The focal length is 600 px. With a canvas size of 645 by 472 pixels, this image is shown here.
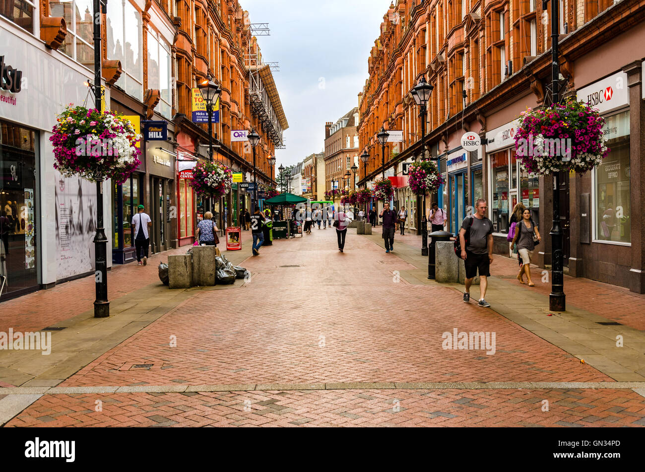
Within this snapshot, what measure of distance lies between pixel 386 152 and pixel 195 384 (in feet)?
177

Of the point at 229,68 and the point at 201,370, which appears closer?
the point at 201,370

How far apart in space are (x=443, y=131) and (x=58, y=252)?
73.4ft

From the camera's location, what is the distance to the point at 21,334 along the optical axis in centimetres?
820

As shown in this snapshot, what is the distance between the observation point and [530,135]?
10.0 meters

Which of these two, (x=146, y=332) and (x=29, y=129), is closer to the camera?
(x=146, y=332)

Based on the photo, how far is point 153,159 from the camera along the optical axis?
971 inches

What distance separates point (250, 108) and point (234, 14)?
38.7 ft

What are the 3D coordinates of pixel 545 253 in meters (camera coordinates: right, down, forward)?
(6.16, 0.49, 16.58)

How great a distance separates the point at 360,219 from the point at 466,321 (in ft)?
151

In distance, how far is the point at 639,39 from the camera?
11562 mm

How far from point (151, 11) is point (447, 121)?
49.5 ft

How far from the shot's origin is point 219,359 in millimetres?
6816

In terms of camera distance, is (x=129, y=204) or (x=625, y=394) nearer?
(x=625, y=394)

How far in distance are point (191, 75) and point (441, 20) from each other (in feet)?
45.7

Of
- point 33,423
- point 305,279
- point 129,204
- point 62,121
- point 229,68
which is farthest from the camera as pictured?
point 229,68

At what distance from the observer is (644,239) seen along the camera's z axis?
1148 cm

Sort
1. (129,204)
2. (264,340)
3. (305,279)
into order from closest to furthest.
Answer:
(264,340), (305,279), (129,204)

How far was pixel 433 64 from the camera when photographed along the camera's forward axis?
114 ft

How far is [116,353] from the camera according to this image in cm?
721

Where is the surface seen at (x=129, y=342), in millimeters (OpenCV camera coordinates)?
(-2535, 1393, 7855)

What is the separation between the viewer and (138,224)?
62.0 feet

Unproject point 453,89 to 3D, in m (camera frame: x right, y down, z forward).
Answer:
(6.48, -7.26, 29.70)
